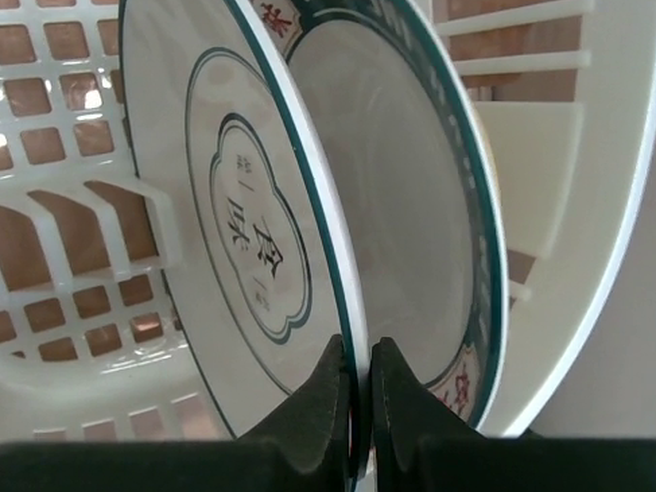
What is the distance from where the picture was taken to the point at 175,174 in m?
0.241

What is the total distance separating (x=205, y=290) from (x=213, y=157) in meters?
0.074

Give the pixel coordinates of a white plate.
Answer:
(221, 208)

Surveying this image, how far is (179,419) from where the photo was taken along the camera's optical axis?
27.5cm

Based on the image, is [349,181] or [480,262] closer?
[480,262]

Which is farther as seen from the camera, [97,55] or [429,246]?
[97,55]

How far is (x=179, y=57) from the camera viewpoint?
195 millimetres

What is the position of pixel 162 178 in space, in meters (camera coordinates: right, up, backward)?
(-0.077, 0.031, -0.253)

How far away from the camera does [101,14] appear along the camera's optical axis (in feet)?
0.818

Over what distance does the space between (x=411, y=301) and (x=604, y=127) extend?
11.5 centimetres

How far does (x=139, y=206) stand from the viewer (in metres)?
0.258

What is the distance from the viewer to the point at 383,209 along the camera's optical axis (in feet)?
0.649

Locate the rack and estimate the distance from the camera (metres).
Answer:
(39, 166), 0.250 metres

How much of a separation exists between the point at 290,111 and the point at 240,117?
6.7 cm

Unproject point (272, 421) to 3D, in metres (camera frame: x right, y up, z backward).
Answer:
(-0.009, -0.029, -0.088)

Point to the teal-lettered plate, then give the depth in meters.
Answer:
(402, 179), 0.181 meters

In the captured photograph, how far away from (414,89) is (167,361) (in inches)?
8.17

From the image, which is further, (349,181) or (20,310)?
(20,310)

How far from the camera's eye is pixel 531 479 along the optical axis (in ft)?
0.105

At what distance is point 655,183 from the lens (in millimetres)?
318
